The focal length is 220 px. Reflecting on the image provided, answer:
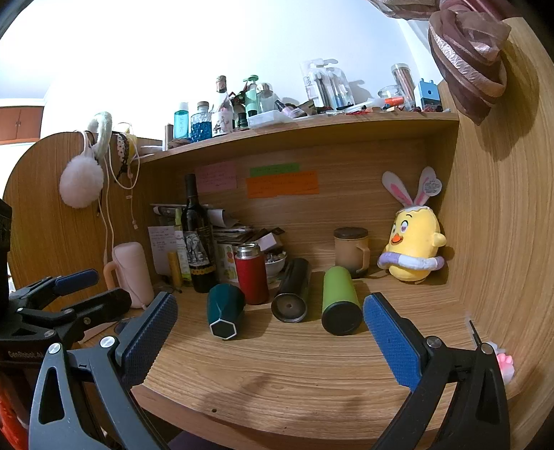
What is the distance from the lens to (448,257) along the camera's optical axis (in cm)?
39.2

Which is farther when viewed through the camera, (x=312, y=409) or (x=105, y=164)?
(x=105, y=164)

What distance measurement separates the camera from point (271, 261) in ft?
1.867

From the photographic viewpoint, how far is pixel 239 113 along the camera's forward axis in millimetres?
480

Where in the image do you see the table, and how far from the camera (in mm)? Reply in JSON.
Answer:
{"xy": [309, 368], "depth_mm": 255}

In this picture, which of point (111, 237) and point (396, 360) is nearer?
point (396, 360)

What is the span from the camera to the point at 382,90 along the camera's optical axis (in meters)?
0.390

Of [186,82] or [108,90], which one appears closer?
[186,82]

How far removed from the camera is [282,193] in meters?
0.625

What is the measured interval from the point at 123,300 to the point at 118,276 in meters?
0.391

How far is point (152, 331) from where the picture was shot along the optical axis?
7.6cm

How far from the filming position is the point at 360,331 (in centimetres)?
31.9

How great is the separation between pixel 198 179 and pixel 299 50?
1.779 ft

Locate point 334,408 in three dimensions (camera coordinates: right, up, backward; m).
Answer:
(0.067, -0.206, -0.179)

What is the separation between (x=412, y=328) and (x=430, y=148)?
21.95 inches

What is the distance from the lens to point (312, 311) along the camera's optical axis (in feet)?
1.328

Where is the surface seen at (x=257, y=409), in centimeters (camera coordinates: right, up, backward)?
(-2.0, -21.3, -18.8)

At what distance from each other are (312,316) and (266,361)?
14.2 cm
